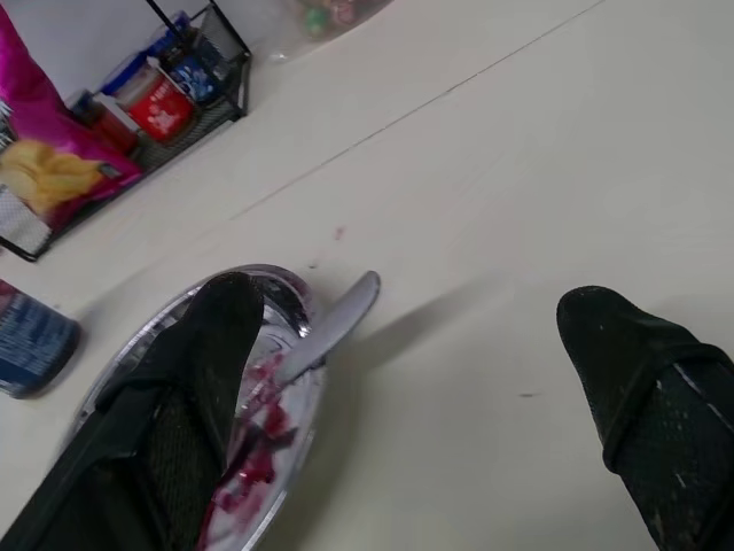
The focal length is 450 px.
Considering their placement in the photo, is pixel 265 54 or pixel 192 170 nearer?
pixel 192 170

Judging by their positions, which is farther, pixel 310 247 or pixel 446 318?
pixel 310 247

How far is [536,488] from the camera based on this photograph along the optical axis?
0.367ft

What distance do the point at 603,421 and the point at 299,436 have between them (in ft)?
0.287

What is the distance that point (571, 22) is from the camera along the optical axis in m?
0.243

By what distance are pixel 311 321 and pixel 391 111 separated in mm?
175

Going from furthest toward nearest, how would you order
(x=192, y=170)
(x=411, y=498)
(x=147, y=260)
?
1. (x=192, y=170)
2. (x=147, y=260)
3. (x=411, y=498)

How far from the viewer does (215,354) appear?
0.247 ft

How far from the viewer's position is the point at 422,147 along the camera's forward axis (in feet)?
0.793

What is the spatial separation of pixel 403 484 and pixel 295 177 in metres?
0.217

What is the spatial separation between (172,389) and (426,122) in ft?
0.748

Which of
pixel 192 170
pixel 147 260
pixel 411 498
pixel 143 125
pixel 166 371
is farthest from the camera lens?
pixel 143 125

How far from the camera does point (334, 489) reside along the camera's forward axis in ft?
0.455

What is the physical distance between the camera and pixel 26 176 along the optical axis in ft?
1.466

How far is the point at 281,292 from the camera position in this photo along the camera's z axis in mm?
187

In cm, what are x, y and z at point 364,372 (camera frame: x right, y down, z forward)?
(0.0, 3.5, 16.2)

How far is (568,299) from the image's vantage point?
0.099m

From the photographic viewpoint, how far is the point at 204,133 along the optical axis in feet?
1.465

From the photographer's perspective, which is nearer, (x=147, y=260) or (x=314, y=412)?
(x=314, y=412)

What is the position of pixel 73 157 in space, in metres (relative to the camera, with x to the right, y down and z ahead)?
(-0.294, -0.119, 0.446)

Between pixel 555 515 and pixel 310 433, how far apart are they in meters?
0.070

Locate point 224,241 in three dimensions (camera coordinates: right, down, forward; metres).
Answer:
(-0.092, -0.022, 0.293)

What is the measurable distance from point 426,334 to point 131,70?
446mm
